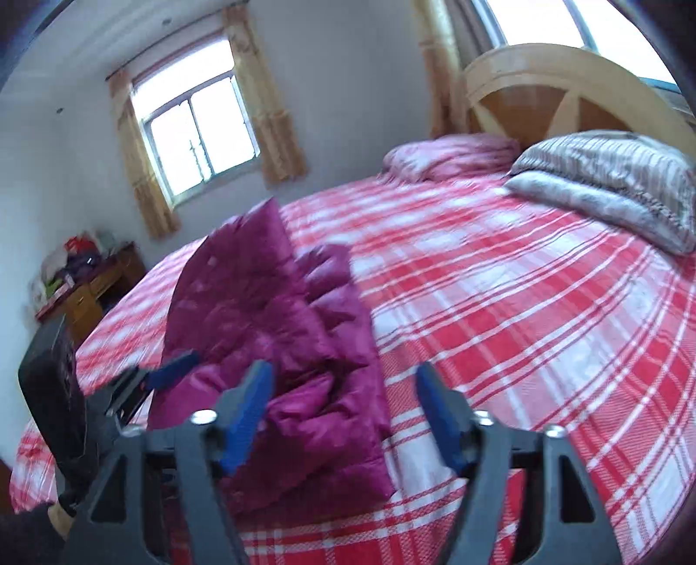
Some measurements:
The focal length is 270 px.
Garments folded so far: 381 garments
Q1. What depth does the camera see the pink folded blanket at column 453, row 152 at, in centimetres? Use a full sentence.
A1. The camera's distance to the pink folded blanket at column 453, row 152 comes out to 85.1 centimetres.

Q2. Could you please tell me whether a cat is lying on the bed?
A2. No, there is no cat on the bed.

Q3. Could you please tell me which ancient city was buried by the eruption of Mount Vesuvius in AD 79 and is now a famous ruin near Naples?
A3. Pompeii

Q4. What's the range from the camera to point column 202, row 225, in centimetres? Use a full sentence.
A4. The camera is separated from point column 202, row 225 by 218.1 centimetres.

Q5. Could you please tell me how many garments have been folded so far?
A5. So far, 381 garments have been folded.

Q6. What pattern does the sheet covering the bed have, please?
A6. Red and white plaid

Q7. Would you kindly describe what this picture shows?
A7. A gripper is next to a puffy purple item on a bed with a red and white checked sheet, in a room with curtained windows, pillows and a cluttered wooden desk.

